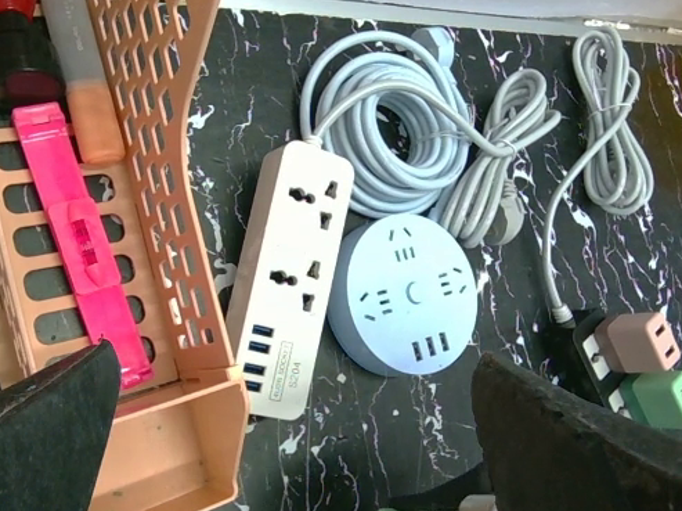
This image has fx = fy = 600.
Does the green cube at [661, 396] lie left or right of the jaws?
right
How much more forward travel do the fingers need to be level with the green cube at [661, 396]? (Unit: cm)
13.8
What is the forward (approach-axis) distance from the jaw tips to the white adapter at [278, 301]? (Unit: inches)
5.1
